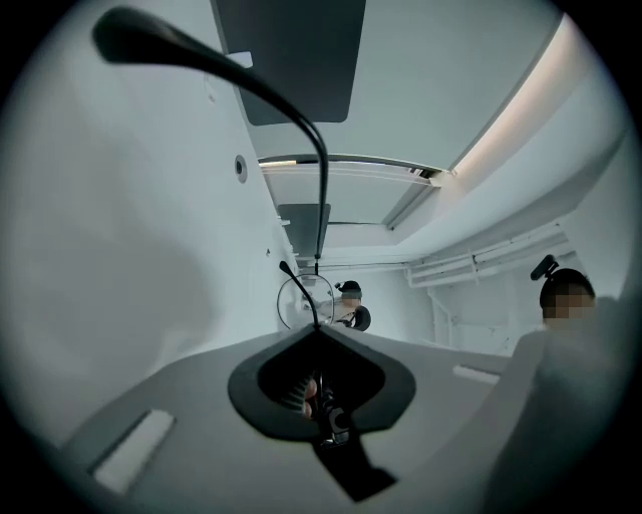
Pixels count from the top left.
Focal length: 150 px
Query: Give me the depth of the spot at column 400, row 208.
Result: approximately 1145mm
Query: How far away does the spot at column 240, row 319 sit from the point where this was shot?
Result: approximately 304mm
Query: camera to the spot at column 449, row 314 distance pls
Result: approximately 2003mm
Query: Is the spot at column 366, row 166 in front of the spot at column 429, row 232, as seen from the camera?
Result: yes
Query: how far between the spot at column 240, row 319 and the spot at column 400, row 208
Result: approximately 1302mm
